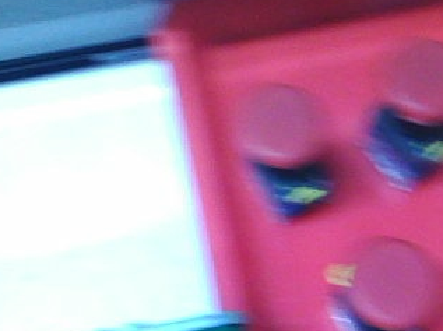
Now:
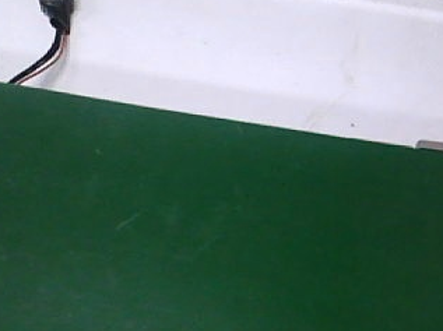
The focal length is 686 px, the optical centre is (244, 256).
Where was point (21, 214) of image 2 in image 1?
out of view
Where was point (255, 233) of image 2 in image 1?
out of view
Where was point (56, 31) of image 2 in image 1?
out of view
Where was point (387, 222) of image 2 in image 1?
out of view
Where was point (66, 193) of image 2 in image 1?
out of view
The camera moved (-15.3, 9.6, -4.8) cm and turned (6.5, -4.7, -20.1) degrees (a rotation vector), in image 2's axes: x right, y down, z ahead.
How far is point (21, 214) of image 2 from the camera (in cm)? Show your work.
Same point in image 1: out of view, so can't triangulate
Estimated depth ~ 30.9 cm
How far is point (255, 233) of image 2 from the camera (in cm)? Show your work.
Same point in image 1: out of view, so can't triangulate
Estimated depth ~ 30.7 cm
